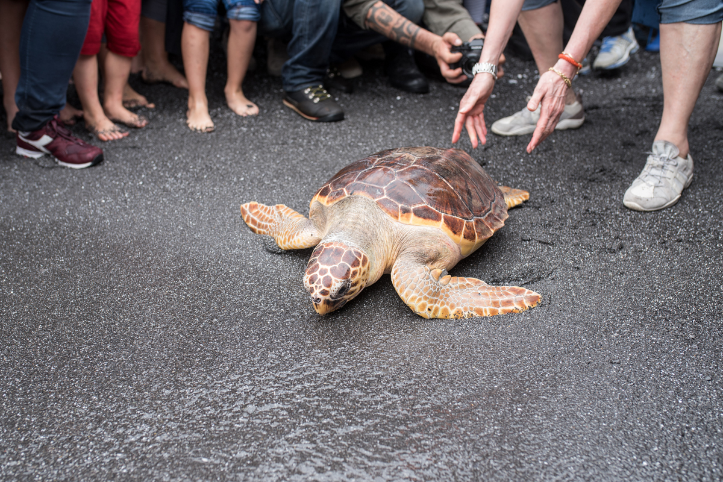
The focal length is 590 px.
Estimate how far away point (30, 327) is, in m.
1.169
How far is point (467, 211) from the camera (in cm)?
127.5
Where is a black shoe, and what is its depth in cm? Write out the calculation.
Position in the image: (314, 104)
Endpoints: (283, 94), (343, 114)
Apparent size = sqrt((343 - 283)**2 + (114 - 94)**2) = 63 px
Real size ~ 20.9 cm
Depth = focal length * real size / apparent size = 590 * 20.9 / 63 = 195.7 cm
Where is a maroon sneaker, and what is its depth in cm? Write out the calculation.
Position in the image: (58, 146)
Endpoints: (15, 136), (102, 156)
Apparent size = sqrt((102 - 15)**2 + (156 - 136)**2) = 89 px
Real size ~ 24.9 cm
Depth = focal length * real size / apparent size = 590 * 24.9 / 89 = 165.1 cm
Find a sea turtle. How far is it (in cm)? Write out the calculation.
Position in the image: (399, 232)
Endpoints: (245, 221), (538, 294)
Apparent size = sqrt((538 - 245)**2 + (294 - 221)**2) = 302 px
Real size ~ 63.2 cm
Depth = focal length * real size / apparent size = 590 * 63.2 / 302 = 123.5 cm
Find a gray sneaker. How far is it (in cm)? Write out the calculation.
Position in the image: (531, 119)
Endpoints: (491, 129), (584, 112)
Apparent size = sqrt((584 - 491)**2 + (129 - 112)**2) = 95 px
Real size ~ 28.9 cm
Depth = focal length * real size / apparent size = 590 * 28.9 / 95 = 179.5 cm
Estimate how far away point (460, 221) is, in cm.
125.0
